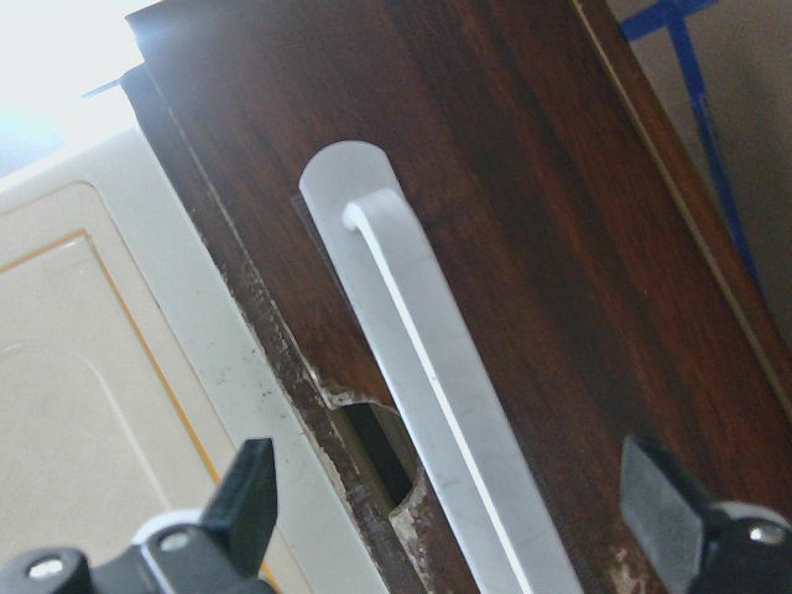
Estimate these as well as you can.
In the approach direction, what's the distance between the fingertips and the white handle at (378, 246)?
3.2 centimetres.
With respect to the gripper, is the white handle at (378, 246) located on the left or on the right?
Left.
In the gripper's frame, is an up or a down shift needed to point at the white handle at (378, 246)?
Up.
